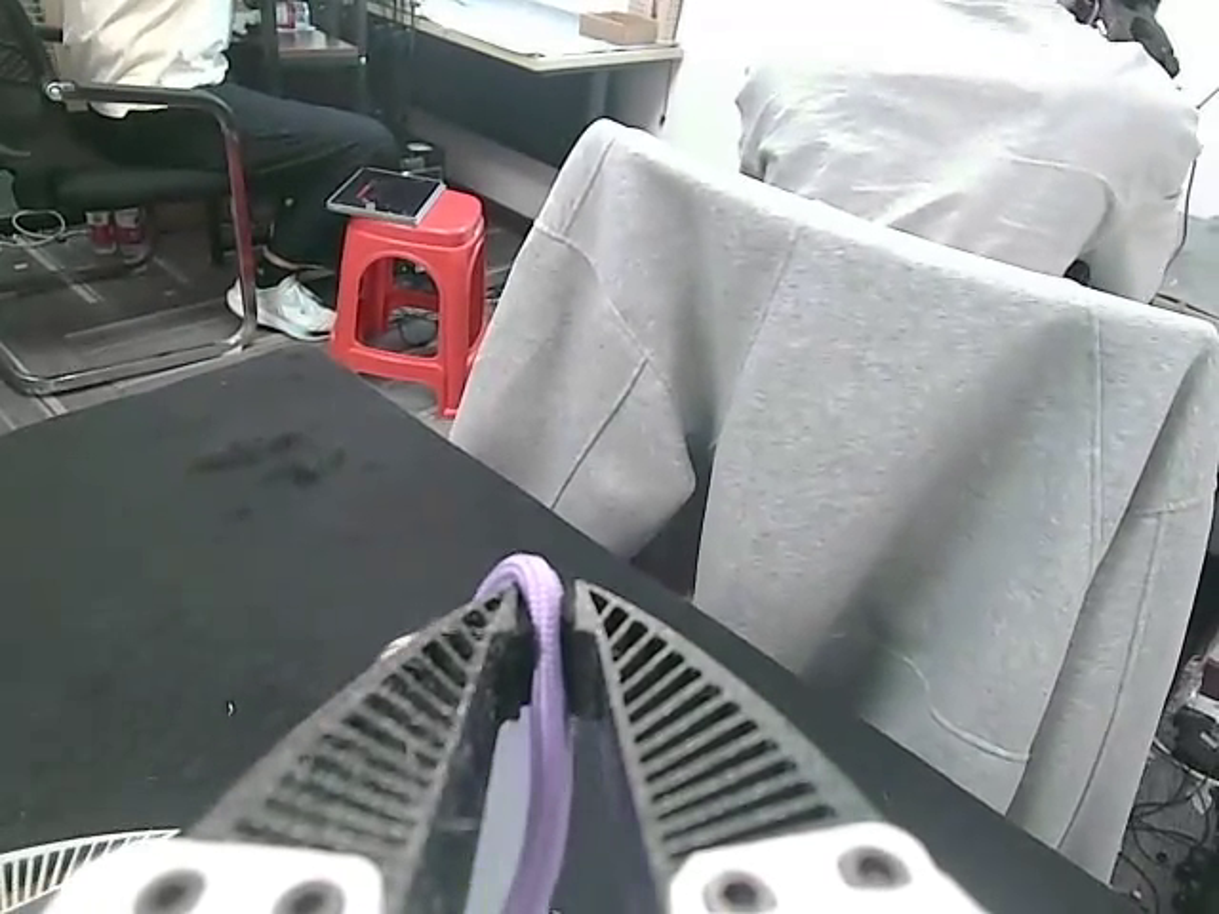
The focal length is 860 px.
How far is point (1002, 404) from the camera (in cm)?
58.3
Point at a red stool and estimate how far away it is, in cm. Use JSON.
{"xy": [404, 238], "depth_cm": 179.5}
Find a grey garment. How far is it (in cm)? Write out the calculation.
Location: (856, 437)
Endpoints: (475, 373), (1187, 611)
Apparent span = √((1187 - 475)² + (611 - 373)²) = 751 px
Physical span ≈ 58.8 cm
Depth = focal length · physical span / apparent span = 860 · 58.8 / 751 = 67.3 cm
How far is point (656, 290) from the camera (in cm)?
68.4
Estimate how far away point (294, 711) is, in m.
0.492
